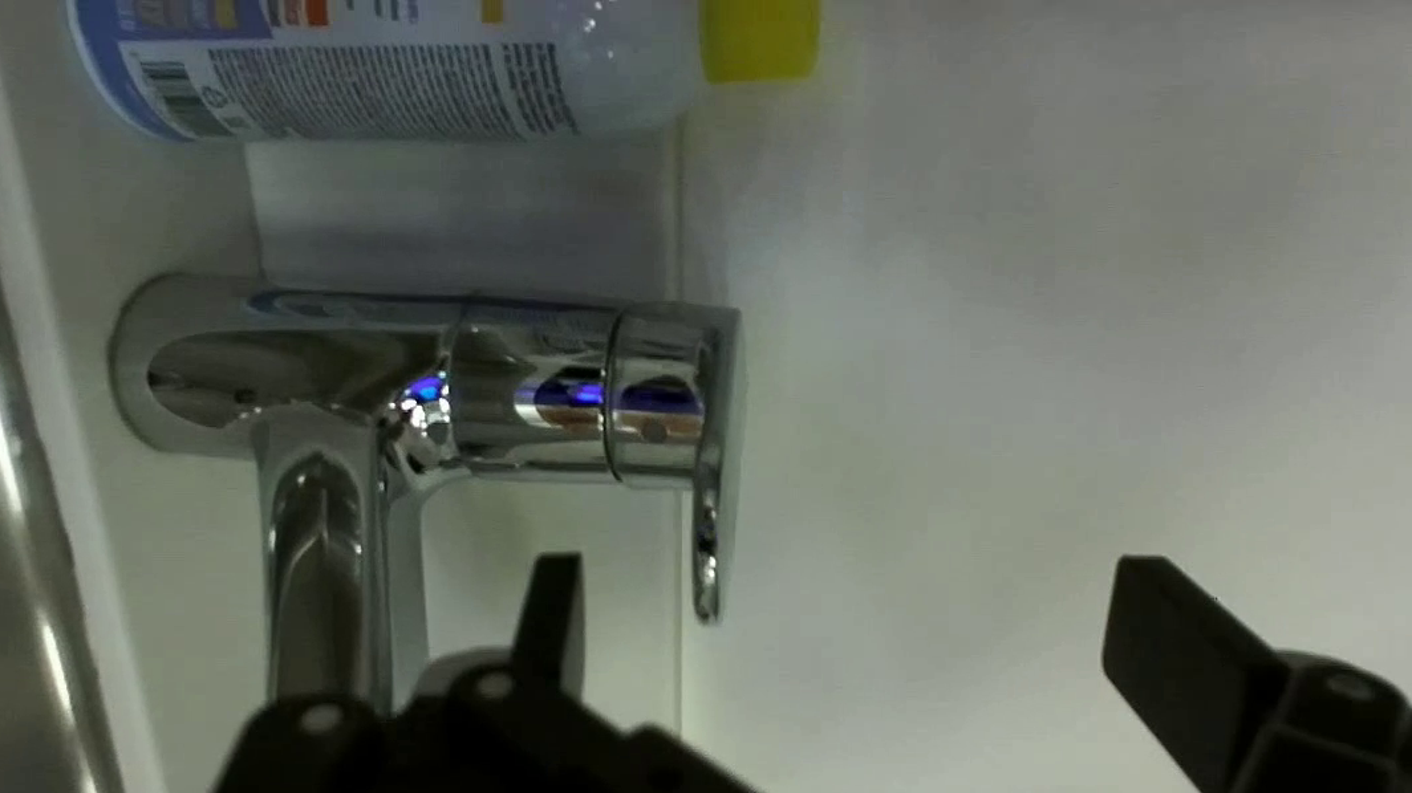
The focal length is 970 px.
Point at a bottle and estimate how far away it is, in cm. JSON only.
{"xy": [386, 81], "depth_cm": 25.7}
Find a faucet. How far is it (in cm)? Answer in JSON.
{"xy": [519, 393], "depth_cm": 27.1}
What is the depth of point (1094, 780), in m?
0.38
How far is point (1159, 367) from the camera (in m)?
0.32
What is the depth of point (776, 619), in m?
0.39
